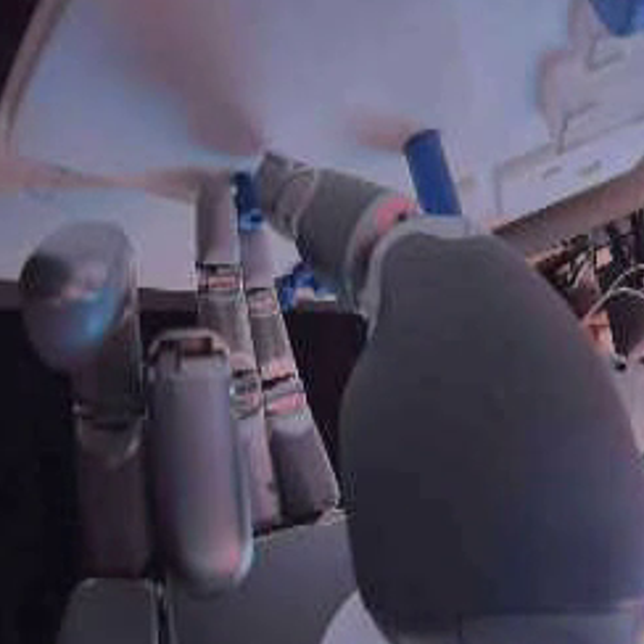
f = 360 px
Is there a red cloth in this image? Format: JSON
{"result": false}
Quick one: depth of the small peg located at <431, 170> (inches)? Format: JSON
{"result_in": 5.0}
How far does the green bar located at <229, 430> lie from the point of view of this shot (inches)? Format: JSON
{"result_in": null}
